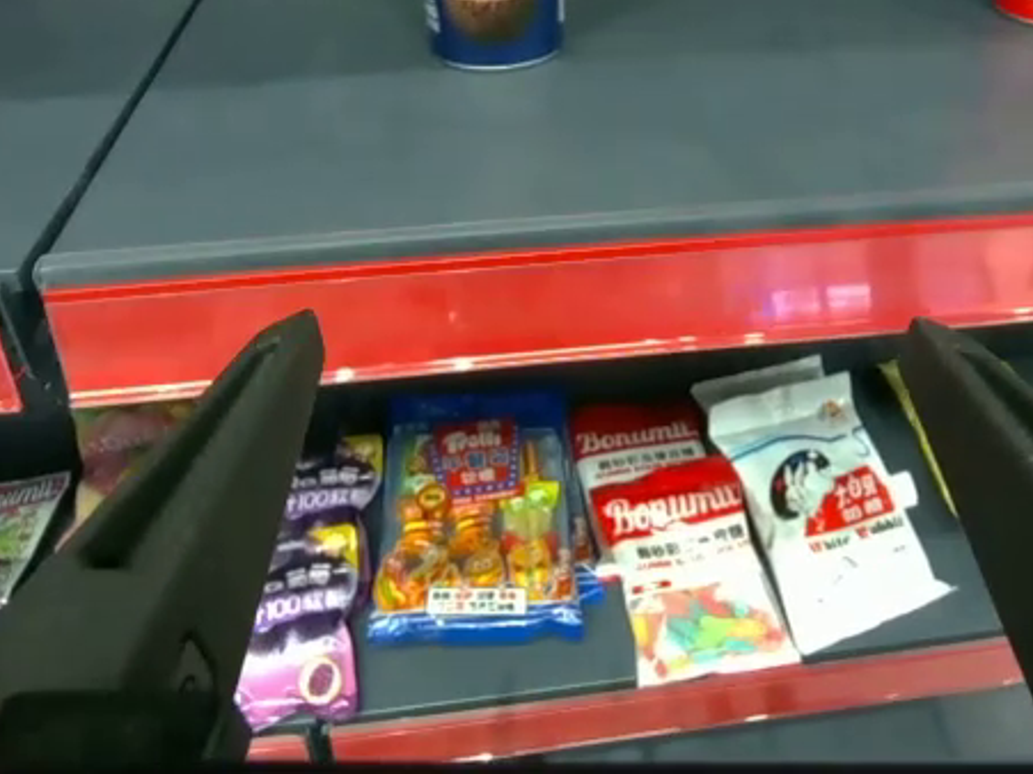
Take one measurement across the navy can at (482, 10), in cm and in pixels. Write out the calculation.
Real size ≈ 6.2 cm
Opposite edges: (427, 10), (562, 10)
Apparent size = 562 - 427 = 135 px
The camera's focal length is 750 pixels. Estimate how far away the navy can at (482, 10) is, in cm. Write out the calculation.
Distance = focal length × real size / apparent size = 750 × 6.2 / 135 = 34.4 cm
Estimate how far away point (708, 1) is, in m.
0.407
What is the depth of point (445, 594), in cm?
56.5
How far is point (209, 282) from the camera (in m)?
0.245
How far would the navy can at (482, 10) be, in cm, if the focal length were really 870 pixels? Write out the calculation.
Distance = focal length × real size / apparent size = 870 × 6.2 / 135 = 40.0 cm
